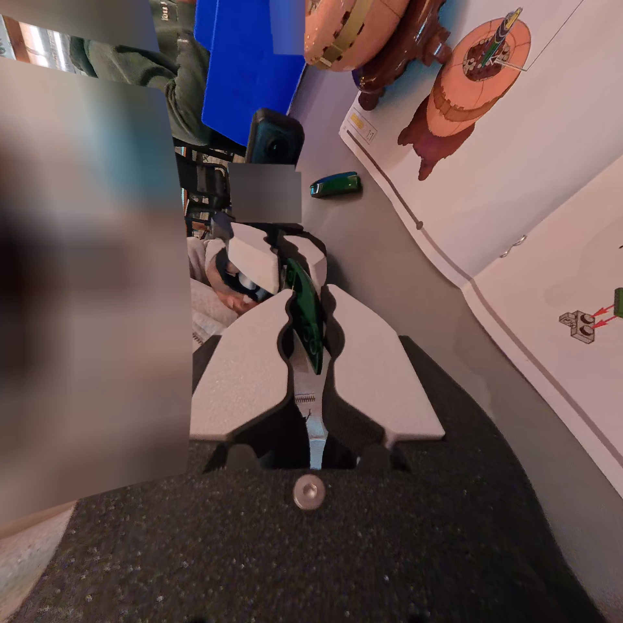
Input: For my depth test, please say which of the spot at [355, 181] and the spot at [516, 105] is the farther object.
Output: the spot at [355, 181]
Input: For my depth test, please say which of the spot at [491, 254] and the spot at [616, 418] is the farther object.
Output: the spot at [491, 254]
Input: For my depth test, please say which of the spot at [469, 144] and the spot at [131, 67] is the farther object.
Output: the spot at [131, 67]
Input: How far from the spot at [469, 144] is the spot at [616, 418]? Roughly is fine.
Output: 0.13 metres
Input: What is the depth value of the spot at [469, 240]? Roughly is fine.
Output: 0.13 metres
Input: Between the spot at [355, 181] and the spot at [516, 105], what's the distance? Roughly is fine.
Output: 0.11 metres
